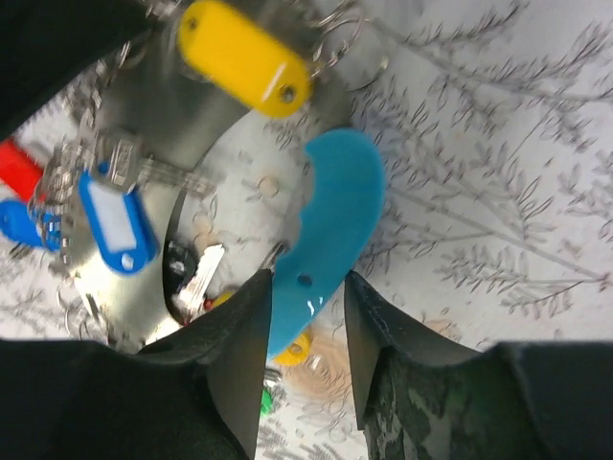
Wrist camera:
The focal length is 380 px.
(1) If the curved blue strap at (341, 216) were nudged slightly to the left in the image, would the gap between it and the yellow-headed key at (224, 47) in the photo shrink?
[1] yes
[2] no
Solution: 1
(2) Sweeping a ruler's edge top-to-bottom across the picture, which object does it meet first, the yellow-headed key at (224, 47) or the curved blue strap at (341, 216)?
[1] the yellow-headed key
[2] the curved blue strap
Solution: 1
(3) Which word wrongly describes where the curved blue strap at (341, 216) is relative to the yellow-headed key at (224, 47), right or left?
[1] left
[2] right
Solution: 1
